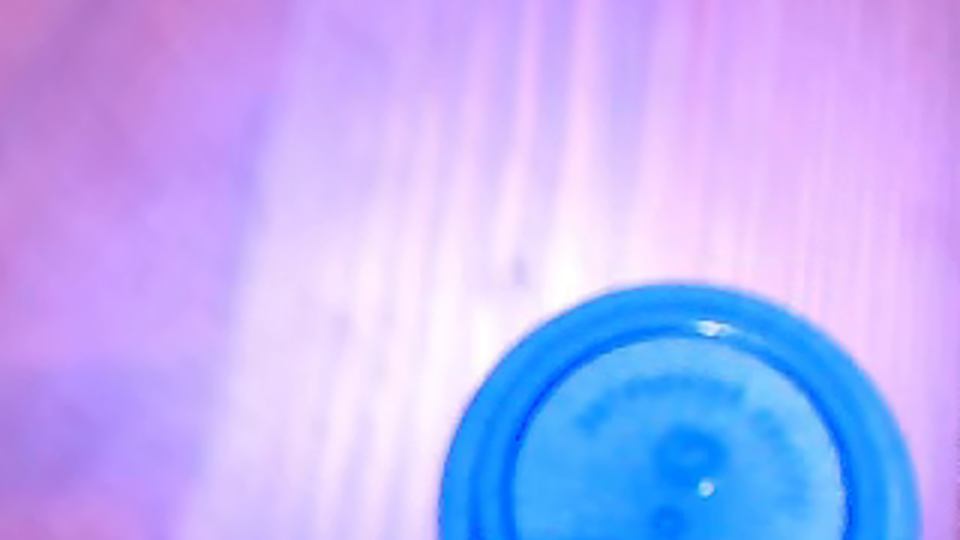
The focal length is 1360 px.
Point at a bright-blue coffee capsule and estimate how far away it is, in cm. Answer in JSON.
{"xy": [682, 508], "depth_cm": 9.8}
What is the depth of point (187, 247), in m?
0.156
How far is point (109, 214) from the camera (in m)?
0.157
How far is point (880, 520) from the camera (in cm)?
9.6
